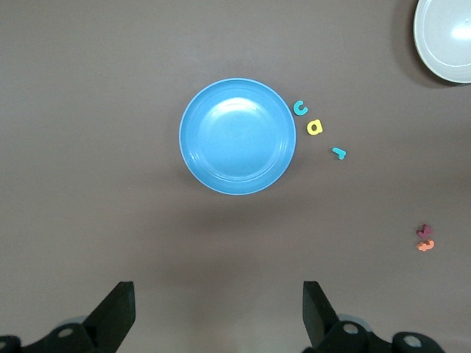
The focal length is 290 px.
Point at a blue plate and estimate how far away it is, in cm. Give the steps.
Position in the image: (237, 136)
Edges: (179, 136), (296, 136)
Apparent size = 296 − 179 = 117 px
True size ≈ 19.8 cm
Distance = focal length × true size / apparent size = 290 × 19.8 / 117 = 49.1 cm
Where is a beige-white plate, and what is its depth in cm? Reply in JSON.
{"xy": [449, 37], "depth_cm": 47.6}
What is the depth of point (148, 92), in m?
0.49
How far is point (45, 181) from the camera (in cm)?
51.8
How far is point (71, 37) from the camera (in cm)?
46.2
